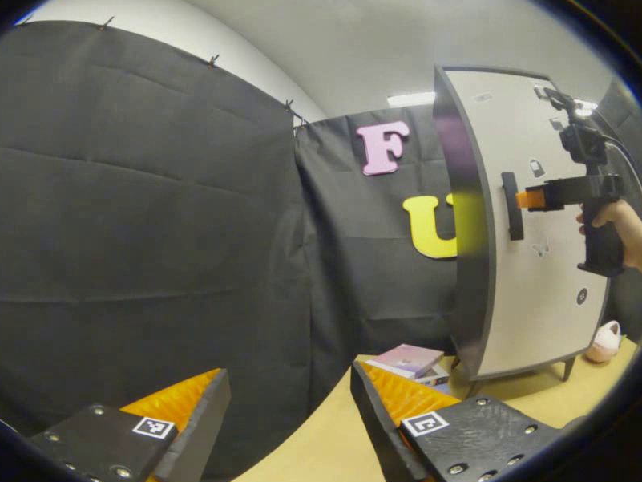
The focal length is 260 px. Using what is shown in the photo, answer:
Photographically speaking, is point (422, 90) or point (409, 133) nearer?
point (409, 133)

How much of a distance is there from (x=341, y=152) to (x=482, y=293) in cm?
115.4

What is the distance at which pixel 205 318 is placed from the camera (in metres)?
0.726

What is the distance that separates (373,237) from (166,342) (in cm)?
97.3

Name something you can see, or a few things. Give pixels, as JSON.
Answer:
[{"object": "cabinet", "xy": [531, 264]}, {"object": "wooden table", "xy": [316, 463]}, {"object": "handle", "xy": [511, 204]}]

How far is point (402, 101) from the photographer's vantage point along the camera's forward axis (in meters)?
2.974

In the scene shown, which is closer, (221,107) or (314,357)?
(221,107)

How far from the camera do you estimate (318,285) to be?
1215 millimetres

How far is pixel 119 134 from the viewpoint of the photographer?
1.663 ft

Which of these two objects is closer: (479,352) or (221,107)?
(479,352)

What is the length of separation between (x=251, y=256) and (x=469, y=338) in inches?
32.25

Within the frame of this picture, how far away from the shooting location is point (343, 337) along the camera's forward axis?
1.132 meters

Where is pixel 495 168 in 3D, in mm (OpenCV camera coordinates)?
(398, -173, 453)

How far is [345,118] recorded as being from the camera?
1421 millimetres

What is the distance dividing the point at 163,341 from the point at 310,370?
0.826m

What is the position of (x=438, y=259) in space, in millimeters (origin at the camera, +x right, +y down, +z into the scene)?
(522, 94, 1052)

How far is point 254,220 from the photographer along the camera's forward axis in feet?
3.364

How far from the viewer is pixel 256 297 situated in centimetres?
95.5
